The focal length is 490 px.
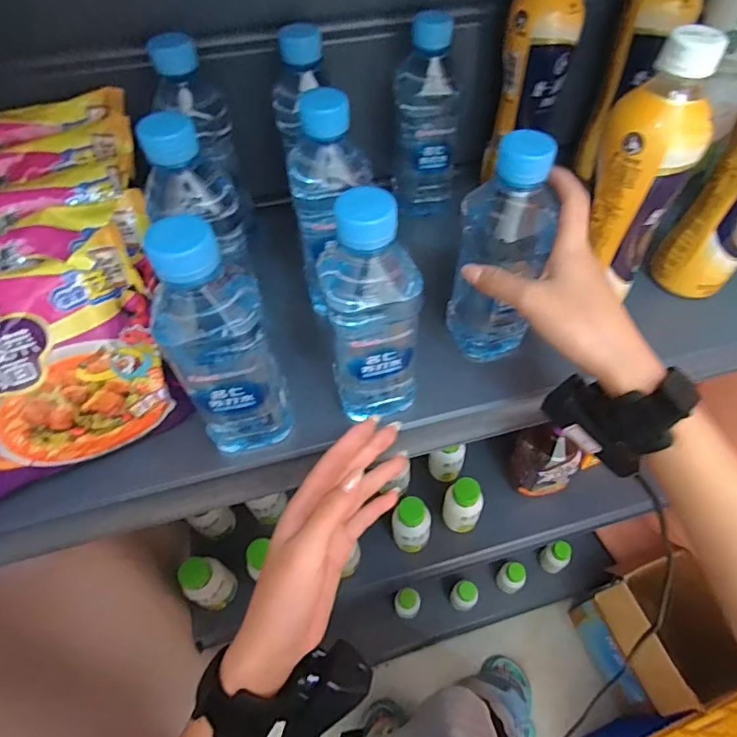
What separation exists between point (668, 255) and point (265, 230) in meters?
0.385

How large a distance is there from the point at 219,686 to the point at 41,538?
0.566 ft

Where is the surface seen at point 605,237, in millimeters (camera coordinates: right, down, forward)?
(173, -95, 342)

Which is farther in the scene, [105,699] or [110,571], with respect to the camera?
[110,571]

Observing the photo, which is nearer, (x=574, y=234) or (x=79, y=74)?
(x=574, y=234)

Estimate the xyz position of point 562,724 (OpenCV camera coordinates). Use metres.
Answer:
(0.480, 0.870, 1.175)

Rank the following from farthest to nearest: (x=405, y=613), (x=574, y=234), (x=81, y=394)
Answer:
(x=405, y=613) → (x=81, y=394) → (x=574, y=234)

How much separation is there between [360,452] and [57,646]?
1.160ft

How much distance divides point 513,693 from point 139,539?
0.887m

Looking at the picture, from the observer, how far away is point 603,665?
1172 mm

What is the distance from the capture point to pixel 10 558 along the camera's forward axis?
0.355 m

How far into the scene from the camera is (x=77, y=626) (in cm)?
49.4

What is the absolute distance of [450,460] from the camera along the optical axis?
809 mm

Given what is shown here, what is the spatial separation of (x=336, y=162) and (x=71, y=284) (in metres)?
0.186

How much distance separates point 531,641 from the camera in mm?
1257

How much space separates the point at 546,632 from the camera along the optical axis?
4.117 feet

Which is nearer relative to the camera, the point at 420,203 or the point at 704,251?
the point at 704,251

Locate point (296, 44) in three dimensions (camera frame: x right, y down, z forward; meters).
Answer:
(-0.053, -0.248, 0.376)

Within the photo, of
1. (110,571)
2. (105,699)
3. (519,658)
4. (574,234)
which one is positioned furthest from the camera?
(519,658)

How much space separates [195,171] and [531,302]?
22.7 centimetres

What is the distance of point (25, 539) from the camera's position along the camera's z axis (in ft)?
1.151

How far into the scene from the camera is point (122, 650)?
1.688 feet

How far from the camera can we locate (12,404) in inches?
12.23
